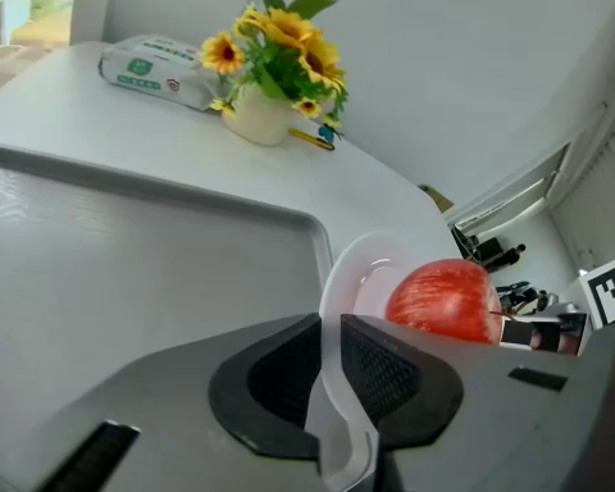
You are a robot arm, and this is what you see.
Is the spot at column 178, row 223 less than 200mm from the camera? Return a boolean. -> True
I want to know how far the spot at column 245, row 127 is from the spot at column 409, row 337. -> 283mm
What distance is the spot at column 405, row 126 from the camera at? -> 552mm
Is the spot at column 245, row 127 nearer the camera than the spot at column 182, row 251, or is it the reverse? -> The spot at column 182, row 251
What's the camera's distance to the spot at column 314, row 322? -> 102mm
How far away from the viewer does the spot at column 409, row 337 sit? -> 77mm
Work out how far the spot at column 231, row 210 is from the camera's viewpoint. -> 171mm
What's the distance between the spot at column 231, row 210 and the spot at column 178, row 223? -> 47mm
